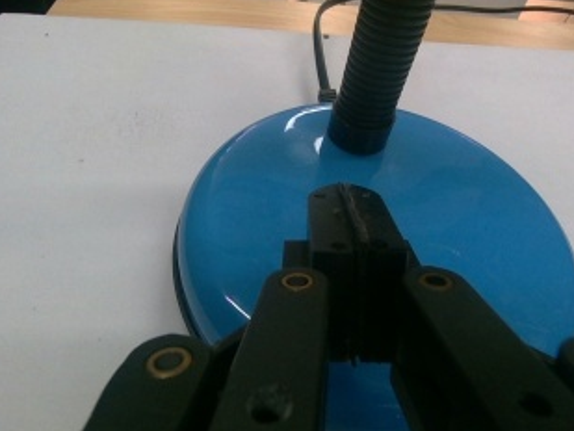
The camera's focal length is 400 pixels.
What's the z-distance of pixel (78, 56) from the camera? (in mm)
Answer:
230 millimetres
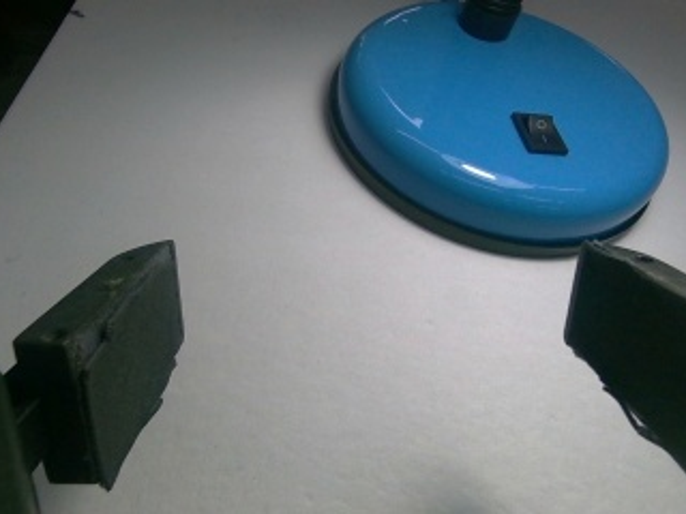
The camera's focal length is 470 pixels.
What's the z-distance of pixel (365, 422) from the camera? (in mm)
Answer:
127 millimetres
